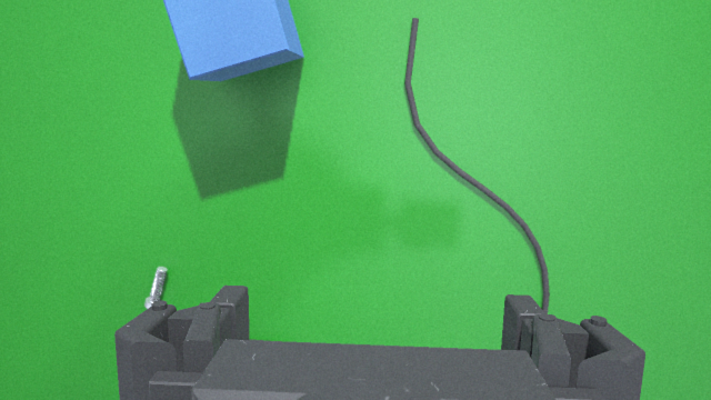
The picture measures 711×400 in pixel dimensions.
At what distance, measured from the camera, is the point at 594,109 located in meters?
0.271

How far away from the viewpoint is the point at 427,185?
11.17 inches

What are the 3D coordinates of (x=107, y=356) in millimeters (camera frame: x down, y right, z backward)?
(100, -159, -317)

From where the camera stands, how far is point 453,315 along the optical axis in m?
0.300

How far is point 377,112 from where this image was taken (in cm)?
27.6

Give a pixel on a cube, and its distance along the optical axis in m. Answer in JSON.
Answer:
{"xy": [232, 36], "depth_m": 0.224}

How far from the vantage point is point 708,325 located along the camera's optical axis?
0.295 m

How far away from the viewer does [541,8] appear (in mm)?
261

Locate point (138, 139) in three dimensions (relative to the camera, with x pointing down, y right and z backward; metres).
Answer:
(-0.035, -0.125, -0.285)

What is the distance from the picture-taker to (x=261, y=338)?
309 mm

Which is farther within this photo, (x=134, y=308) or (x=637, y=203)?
(x=134, y=308)

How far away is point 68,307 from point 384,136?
0.224 m

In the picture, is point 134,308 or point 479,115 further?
point 134,308

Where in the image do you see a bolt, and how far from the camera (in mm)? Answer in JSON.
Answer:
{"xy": [157, 287], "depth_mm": 297}

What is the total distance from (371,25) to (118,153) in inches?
6.39

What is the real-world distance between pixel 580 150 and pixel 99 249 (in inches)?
11.32

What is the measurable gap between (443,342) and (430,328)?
13mm

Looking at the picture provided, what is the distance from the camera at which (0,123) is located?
287 millimetres

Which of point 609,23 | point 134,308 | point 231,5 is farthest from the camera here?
point 134,308
